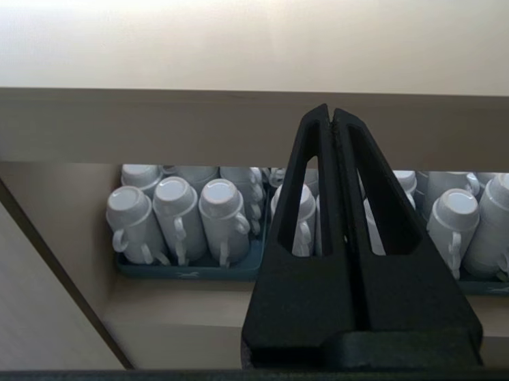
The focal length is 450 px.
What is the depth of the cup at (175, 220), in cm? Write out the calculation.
Physical size ~ 6.8 cm
Endpoints: (160, 226), (198, 213)
Size in pixels = sqrt((198 - 160)**2 + (226 - 213)**2) = 40 px
Distance = focal length * physical size / size in pixels = 450 * 6.8 / 40 = 76.5 cm
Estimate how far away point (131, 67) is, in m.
0.41
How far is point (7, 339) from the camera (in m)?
0.79
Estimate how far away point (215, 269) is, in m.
0.78
